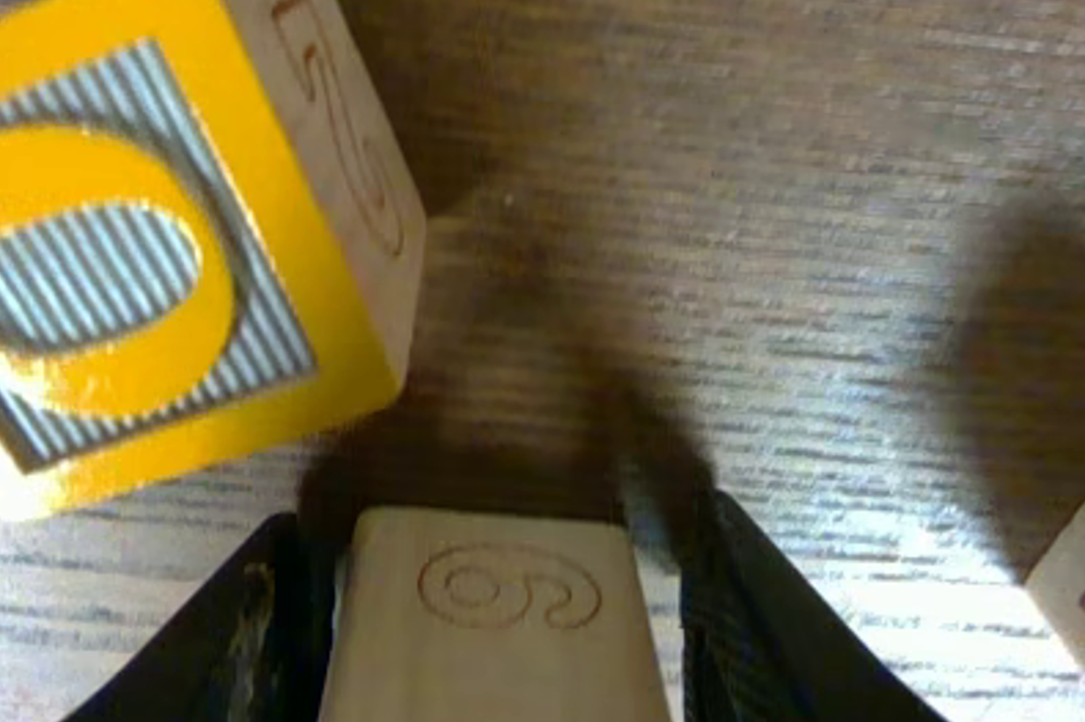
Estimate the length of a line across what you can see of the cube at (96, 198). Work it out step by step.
True size ≈ 3.0 cm
Opposite edges: (13, 11), (213, 460)
Apparent size = √((213 - 13)² + (460 - 11)²) = 492 px
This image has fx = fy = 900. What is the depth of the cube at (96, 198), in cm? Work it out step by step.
Depth = focal length × true size / apparent size = 900 × 3.0 / 492 = 5.5 cm
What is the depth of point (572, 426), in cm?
9.3
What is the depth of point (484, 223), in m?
0.085
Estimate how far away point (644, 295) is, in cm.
8.7
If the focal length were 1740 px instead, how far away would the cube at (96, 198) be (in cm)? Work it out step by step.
Depth = focal length × true size / apparent size = 1740 × 3.0 / 492 = 10.6 cm
